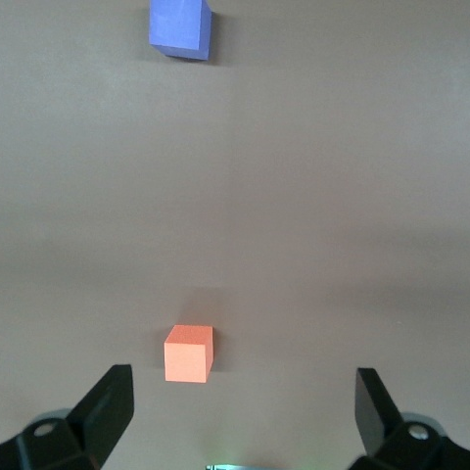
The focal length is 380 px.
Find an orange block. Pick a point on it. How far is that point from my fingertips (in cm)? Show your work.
Where the fingertips would meet: pixel (247, 374), depth ≈ 16.4 cm
Orange block: pixel (188, 345), depth ≈ 55.2 cm
Ahead = object depth - fingertip depth = 55.2 - 16.4 = 38.8 cm
Right of the fingertips ≈ -11.2 cm
Down from the fingertips ≈ 9.9 cm
Total distance = √(ahead² + right² + down²) = √(38.8² + (-11.2)² + 9.9²) = 41.6 cm
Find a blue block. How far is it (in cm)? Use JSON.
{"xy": [179, 26], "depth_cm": 44.0}
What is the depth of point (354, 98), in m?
0.51
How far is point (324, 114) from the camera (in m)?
0.52
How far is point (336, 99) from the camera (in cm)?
51.3
